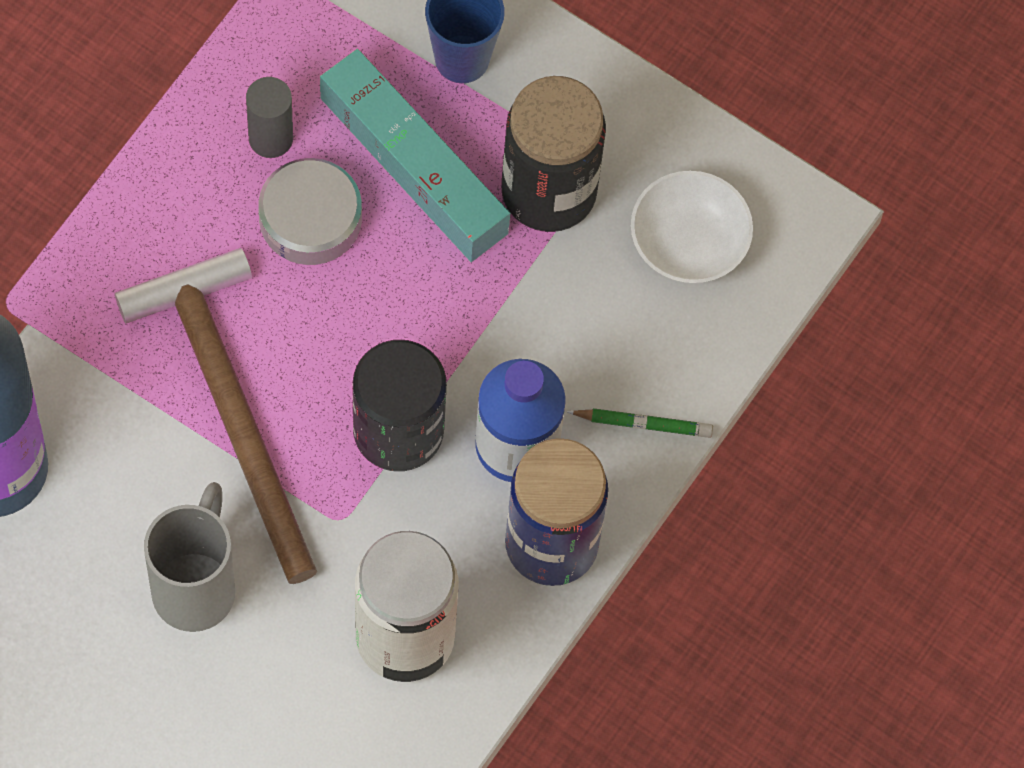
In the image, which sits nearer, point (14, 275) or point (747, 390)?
point (747, 390)

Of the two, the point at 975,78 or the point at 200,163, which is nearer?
the point at 200,163

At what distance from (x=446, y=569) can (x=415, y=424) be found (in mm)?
145

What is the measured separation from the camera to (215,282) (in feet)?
10.18

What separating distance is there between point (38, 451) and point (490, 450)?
0.36m

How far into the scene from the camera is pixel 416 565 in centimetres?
288.1

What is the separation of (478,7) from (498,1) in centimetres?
4.0

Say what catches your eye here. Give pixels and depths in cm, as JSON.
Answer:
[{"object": "cup", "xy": [463, 36], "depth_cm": 321.1}, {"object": "marker", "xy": [645, 422], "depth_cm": 308.3}]

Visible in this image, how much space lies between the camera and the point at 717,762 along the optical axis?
383.9 cm

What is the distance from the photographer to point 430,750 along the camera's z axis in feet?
9.80

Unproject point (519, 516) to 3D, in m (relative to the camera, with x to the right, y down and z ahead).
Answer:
(0.006, 0.102, 2.928)

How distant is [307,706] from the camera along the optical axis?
9.832ft

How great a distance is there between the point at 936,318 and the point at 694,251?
92.9 cm

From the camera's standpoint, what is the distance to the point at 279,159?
10.393 ft

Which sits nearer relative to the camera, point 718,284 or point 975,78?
point 718,284

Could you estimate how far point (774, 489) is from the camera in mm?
3949

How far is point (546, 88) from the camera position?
3.04 meters

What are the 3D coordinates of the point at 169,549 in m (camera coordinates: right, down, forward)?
(-0.271, 0.131, 3.005)
